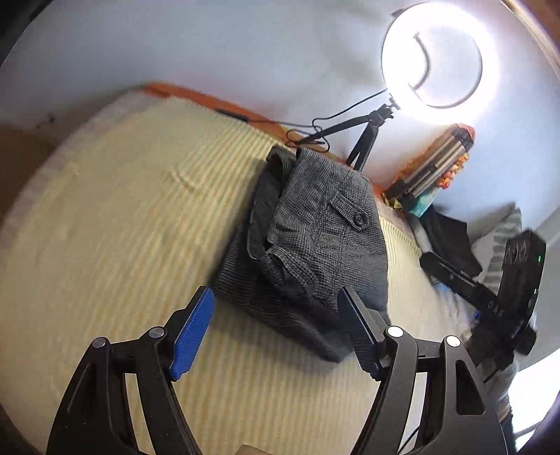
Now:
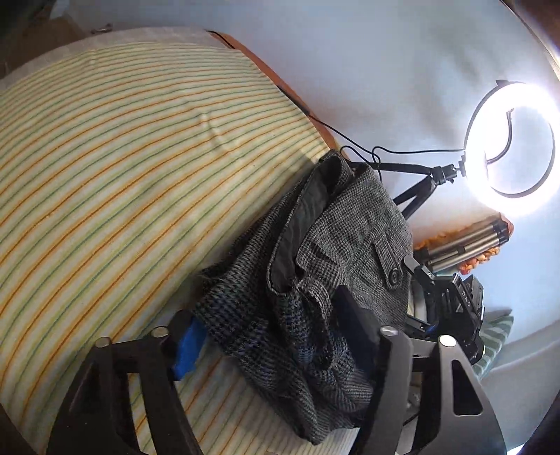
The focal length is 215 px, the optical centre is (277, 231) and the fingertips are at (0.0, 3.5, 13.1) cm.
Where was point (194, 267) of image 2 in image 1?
[211, 268]
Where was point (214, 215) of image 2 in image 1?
[209, 234]
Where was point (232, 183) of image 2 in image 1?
[212, 208]
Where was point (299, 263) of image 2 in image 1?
[270, 240]
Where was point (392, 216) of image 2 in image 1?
[338, 175]
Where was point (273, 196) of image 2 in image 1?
[242, 203]
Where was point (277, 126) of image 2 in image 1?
[227, 147]
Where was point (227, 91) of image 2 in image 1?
[181, 140]
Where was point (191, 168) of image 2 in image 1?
[184, 211]
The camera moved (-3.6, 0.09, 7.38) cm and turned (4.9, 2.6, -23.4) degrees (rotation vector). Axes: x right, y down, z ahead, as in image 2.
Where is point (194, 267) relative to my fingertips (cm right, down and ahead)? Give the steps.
In image 1: (211, 268)
Lens distortion: too large to triangulate
Estimated depth: about 11.4 cm
Right of the camera: about -4.7 cm
Down from the camera: about 2.0 cm
Offset = (right, down, depth) - fingertips = (-4.7, 2.0, 11.4) - (0.0, 3.5, 13.1) = (-4.7, -1.5, -1.7) cm
Between the fingers? maybe
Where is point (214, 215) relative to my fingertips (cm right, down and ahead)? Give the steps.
In image 1: (209, 234)
Lens distortion: too large to triangulate
Estimated depth: about 13.4 cm
Right of the camera: about -4.1 cm
Down from the camera: about -1.0 cm
Offset = (right, down, depth) - fingertips = (-4.1, -1.0, 13.4) - (0.0, 3.5, 13.1) = (-4.1, -4.5, 0.3) cm
Between the fingers? no
